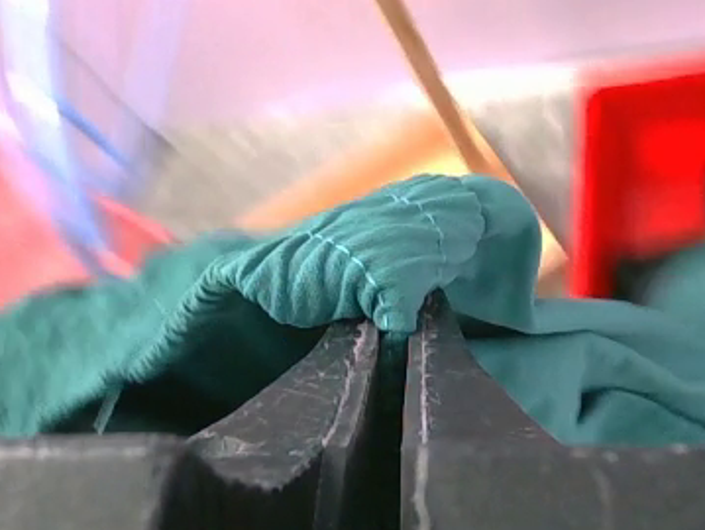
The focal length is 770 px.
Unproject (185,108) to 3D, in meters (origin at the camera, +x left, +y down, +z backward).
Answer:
(0.220, -0.208, -1.037)

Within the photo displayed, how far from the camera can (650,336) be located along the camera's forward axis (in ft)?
0.628

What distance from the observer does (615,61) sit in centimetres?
78.4

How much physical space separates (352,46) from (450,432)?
2.717 feet

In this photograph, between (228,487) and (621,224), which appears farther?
(621,224)

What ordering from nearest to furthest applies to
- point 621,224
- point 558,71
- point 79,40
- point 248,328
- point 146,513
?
point 146,513 < point 248,328 < point 621,224 < point 558,71 < point 79,40

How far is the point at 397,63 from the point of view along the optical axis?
874 millimetres

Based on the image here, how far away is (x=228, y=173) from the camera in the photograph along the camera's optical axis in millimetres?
971

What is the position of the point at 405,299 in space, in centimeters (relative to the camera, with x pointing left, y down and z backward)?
(-0.8, 0.5, -12.0)

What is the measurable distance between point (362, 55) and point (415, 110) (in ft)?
0.286

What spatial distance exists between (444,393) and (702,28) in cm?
75.3

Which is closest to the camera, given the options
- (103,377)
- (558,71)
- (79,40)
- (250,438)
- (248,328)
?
(250,438)

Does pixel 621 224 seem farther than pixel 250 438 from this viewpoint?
Yes

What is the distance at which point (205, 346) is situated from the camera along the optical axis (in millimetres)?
147

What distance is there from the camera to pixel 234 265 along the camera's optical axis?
5.12 inches

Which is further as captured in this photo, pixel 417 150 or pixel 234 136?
pixel 234 136

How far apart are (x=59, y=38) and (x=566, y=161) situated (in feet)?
2.100

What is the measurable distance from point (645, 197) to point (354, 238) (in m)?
0.620

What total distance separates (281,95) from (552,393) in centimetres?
84.3

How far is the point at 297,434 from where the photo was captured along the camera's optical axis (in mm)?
81

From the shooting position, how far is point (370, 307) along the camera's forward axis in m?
0.125

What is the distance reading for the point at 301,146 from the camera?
93.7cm

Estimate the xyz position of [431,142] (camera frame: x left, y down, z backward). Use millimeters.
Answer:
(-84, -131, -813)
